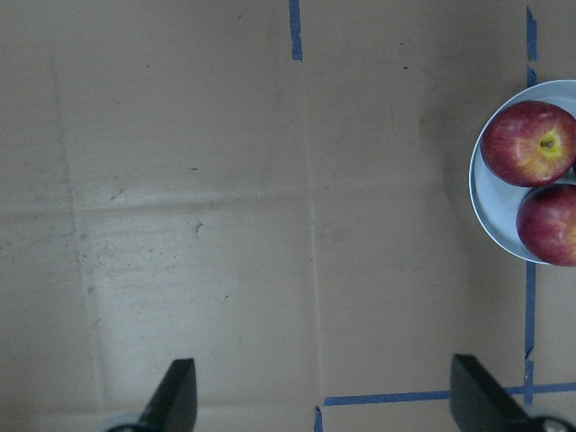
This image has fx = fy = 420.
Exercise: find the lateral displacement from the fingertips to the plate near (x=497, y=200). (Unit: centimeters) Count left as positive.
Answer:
-20.1
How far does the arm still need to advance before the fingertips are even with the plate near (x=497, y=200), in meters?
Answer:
0.275
